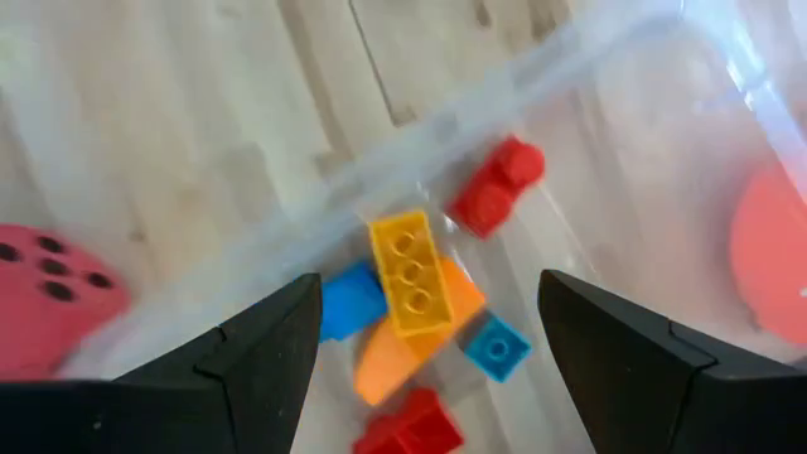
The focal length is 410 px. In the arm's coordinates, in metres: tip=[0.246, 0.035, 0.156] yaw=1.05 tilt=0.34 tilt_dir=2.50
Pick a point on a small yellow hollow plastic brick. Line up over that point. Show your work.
Small yellow hollow plastic brick: pixel (412, 283)
Spot straight below the gripper: (411, 253)
Offset right in the picture ~ 0.001 m
Offset up in the picture ~ -0.016 m
Picture right, in the arm's axes = (cos(yaw), sin(yaw)) = (cos(1.05), sin(1.05)) = (0.498, 0.867)
Picture up, in the arm's axes = (-sin(yaw), cos(yaw)) = (-0.867, 0.498)
Move = offset right * picture right + offset up * picture up = 0.001 * (0.498, 0.867) + (-0.016) * (-0.867, 0.498) = (0.014, -0.007) m
Target = tip + move = (0.246, 0.035) + (0.014, -0.007) = (0.260, 0.028) m
Distance to move = sqrt(0.014**2 + (-0.007)**2) = 0.016 m
Lined up before moving (within 0.02 m)? 0.016 < 0.02, so yes
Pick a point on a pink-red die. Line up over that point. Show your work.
Pink-red die: pixel (63, 291)
Spot straight below the gripper: (411, 253)
Offset right in the picture ~ -0.181 m
Offset up in the picture ~ -0.018 m
Picture right, in the arm's axes = (cos(yaw), sin(yaw)) = (cos(1.05), sin(1.05)) = (0.498, 0.867)
Picture up, in the arm's axes = (-sin(yaw), cos(yaw)) = (-0.867, 0.498)
Move = offset right * picture right + offset up * picture up = -0.181 * (0.498, 0.867) + (-0.018) * (-0.867, 0.498) = (-0.075, -0.166) m
Target = tip + move = (0.246, 0.035) + (-0.075, -0.166) = (0.171, -0.131) m
Distance to move = sqrt((-0.075)**2 + (-0.166)**2) = 0.182 m
Lined up before moving (within 0.02 m)? 0.182 >= 0.02, so no
